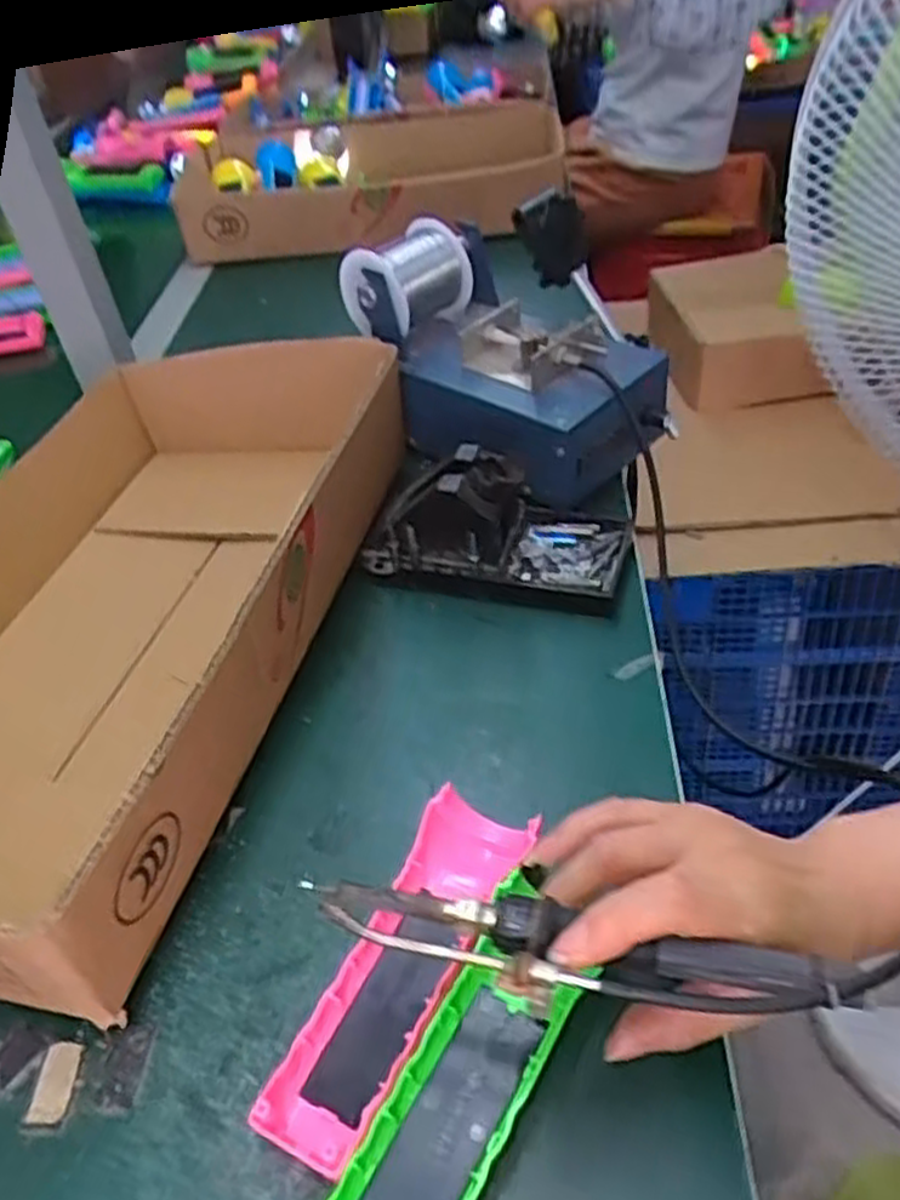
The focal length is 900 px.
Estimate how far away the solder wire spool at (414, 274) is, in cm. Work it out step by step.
Edge pixels: (345, 310), (468, 252)
Physical size ≈ 9.5 cm
Size in pixels = sqrt((468 - 345)^2 + (310 - 252)^2) = 136 px
Distance = focal length * physical size / size in pixels = 900 * 9.5 / 136 = 62.9 cm
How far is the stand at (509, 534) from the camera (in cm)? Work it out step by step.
Edge pixels: (383, 508), (630, 548)
Physical size ≈ 15.1 cm
Size in pixels = sqrt((630 - 383)^2 + (548 - 508)^2) = 250 px
Distance = focal length * physical size / size in pixels = 900 * 15.1 / 250 = 54.4 cm
